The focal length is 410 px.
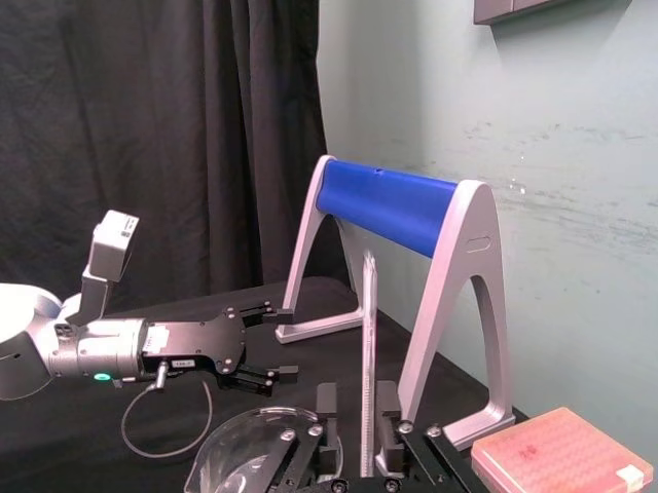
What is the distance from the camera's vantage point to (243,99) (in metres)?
0.979

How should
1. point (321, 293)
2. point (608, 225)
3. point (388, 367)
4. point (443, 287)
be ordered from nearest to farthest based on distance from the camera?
point (443, 287), point (388, 367), point (608, 225), point (321, 293)

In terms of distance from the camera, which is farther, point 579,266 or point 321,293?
point 321,293

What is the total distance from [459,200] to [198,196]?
0.944 metres

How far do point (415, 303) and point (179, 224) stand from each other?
706 mm

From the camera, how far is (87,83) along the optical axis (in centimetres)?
108.4

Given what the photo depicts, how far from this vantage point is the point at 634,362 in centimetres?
59.0

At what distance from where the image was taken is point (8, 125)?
1091mm

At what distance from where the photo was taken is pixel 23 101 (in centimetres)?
107.8

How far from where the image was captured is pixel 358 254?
2.085ft

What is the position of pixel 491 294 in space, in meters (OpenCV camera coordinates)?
(0.144, 0.038, 0.367)

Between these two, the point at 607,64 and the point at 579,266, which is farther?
the point at 579,266

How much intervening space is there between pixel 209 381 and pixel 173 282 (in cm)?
79.4

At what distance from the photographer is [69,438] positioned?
1.437ft

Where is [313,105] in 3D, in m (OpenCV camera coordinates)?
(-0.051, -0.379, 1.034)

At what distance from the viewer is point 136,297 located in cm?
126.9

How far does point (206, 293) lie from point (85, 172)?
1.592 ft
